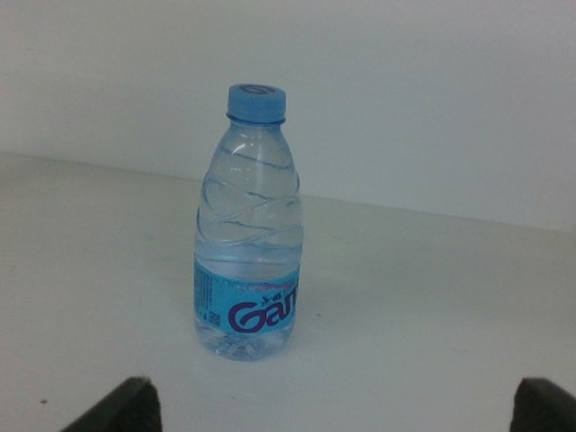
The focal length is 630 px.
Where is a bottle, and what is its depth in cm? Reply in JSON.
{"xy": [248, 230], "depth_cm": 36.3}
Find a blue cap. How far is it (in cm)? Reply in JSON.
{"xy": [255, 105], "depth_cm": 34.4}
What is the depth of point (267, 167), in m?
0.357
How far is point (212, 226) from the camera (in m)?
0.369
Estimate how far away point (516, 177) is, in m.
0.639
